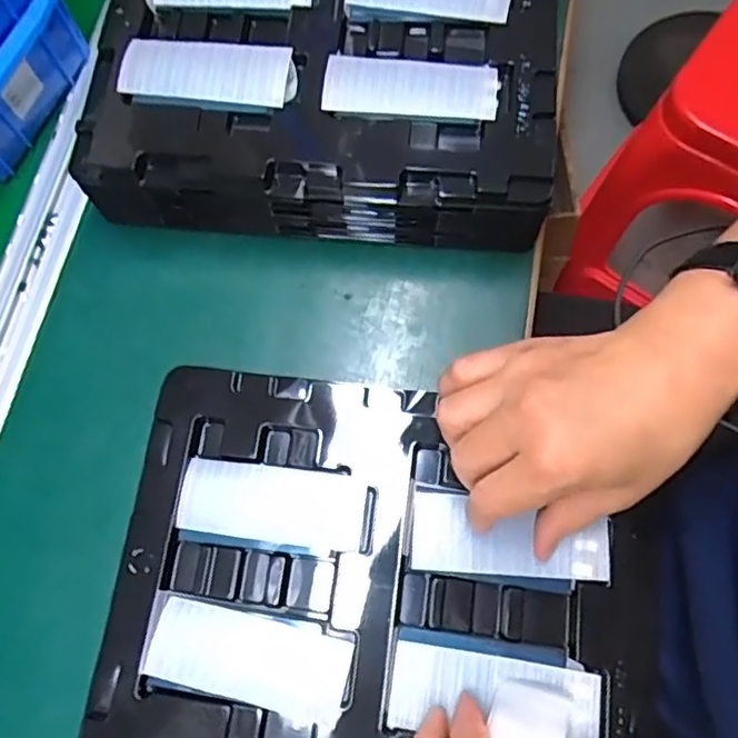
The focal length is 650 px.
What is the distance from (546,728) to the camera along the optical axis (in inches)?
11.02

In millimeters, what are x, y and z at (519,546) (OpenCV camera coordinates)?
(79, 93, 341)

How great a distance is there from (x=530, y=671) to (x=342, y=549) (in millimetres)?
110

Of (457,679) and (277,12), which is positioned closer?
(457,679)

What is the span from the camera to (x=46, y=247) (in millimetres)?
428

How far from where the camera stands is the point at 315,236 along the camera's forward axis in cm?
40.8

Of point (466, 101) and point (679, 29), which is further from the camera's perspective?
point (679, 29)

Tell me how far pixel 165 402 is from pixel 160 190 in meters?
0.125

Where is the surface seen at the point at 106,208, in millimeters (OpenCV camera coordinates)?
(-164, -100, 407)

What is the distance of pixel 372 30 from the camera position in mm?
409

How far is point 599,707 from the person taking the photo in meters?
0.311

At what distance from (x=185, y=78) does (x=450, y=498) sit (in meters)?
0.287

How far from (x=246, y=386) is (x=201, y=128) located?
0.150 meters

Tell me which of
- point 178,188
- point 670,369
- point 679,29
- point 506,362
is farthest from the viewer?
point 679,29

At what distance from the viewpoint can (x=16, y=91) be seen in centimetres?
41.4

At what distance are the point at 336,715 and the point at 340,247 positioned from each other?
0.264 meters

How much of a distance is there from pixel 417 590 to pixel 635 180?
0.721 metres

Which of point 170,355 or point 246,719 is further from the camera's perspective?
point 170,355

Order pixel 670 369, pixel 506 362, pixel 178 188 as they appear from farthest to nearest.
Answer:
pixel 178 188
pixel 506 362
pixel 670 369

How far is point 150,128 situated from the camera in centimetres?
37.2

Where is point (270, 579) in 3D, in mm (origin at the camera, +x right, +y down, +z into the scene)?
(-52, 111, 341)

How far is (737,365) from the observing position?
0.279 meters

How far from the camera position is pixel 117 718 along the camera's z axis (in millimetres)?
317
